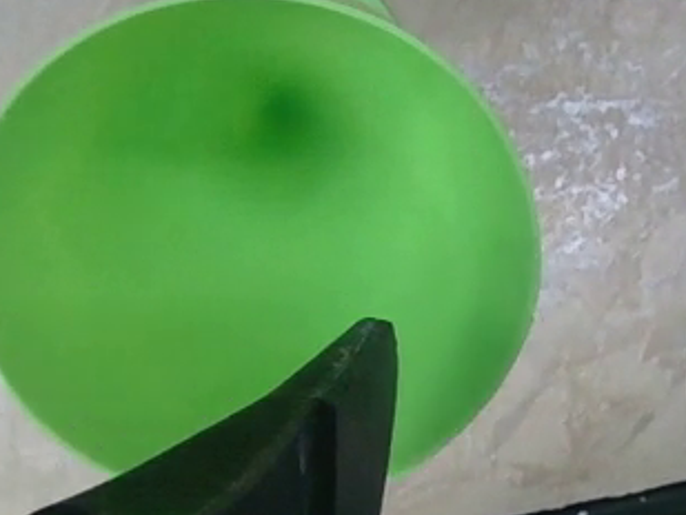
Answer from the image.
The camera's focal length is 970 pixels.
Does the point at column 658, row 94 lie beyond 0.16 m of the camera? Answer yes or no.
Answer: yes
